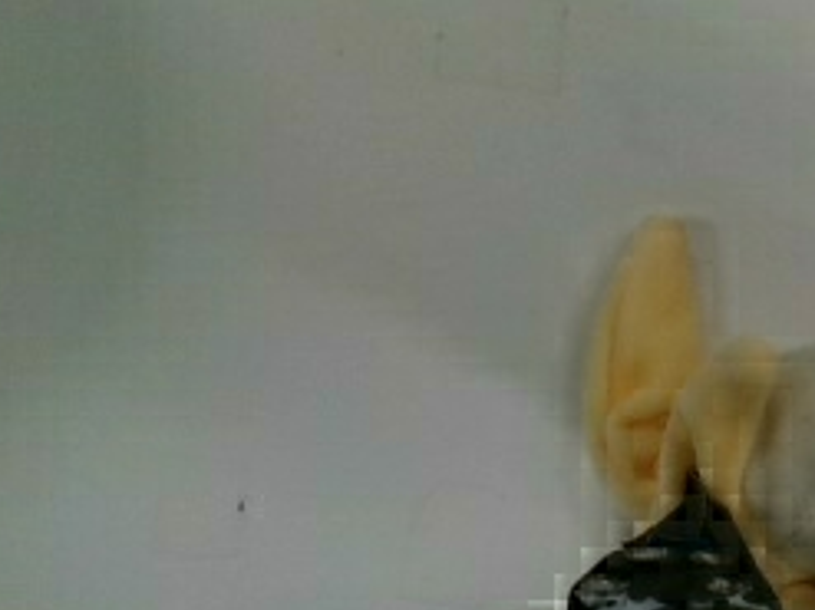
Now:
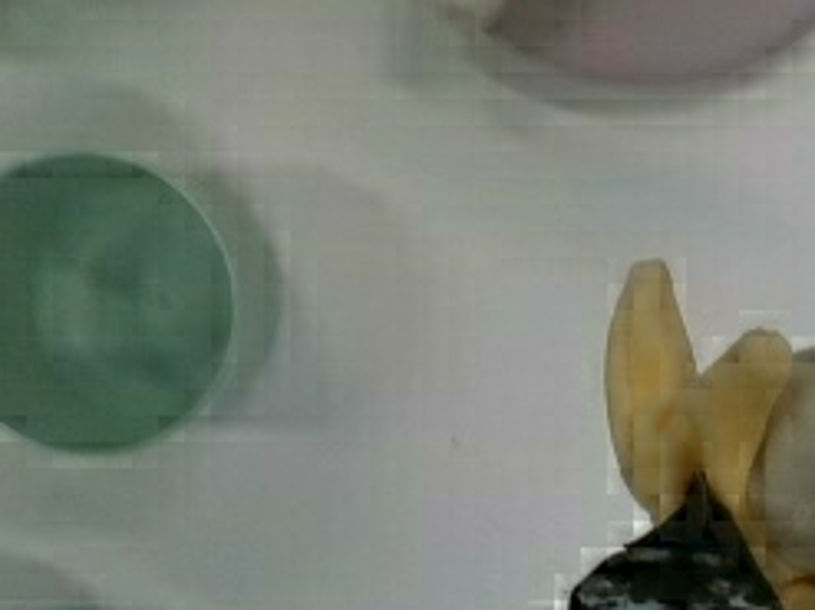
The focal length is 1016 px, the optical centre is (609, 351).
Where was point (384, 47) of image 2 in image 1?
out of view
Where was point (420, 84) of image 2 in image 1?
out of view
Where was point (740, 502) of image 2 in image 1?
moved
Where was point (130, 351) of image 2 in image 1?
out of view
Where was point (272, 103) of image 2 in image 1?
out of view
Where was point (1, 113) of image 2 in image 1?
out of view
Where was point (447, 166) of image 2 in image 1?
out of view
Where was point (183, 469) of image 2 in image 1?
out of view
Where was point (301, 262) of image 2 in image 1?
out of view
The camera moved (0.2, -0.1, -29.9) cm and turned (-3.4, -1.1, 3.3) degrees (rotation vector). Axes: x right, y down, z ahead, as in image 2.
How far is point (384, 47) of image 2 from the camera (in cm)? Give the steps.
Same point in image 1: out of view, so can't triangulate
Depth by eye ≈ 46.3 cm
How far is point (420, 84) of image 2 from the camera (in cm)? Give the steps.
Same point in image 1: out of view, so can't triangulate
Depth by eye ≈ 46.3 cm
